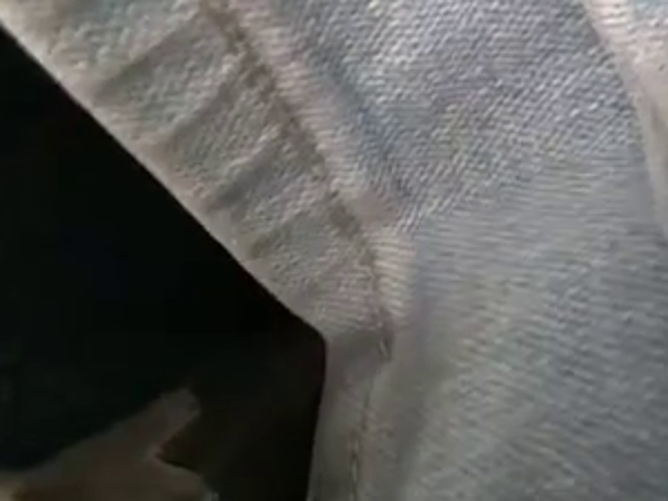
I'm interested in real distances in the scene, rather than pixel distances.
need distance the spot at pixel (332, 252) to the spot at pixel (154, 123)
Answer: 2.7 cm
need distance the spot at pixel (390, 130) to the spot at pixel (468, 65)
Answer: 1.2 cm
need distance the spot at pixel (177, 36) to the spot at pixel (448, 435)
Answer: 5.3 cm
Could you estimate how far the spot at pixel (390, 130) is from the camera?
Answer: 8.6 cm
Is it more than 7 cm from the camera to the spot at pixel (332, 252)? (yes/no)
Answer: Yes
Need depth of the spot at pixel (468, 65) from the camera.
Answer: 8.1 cm
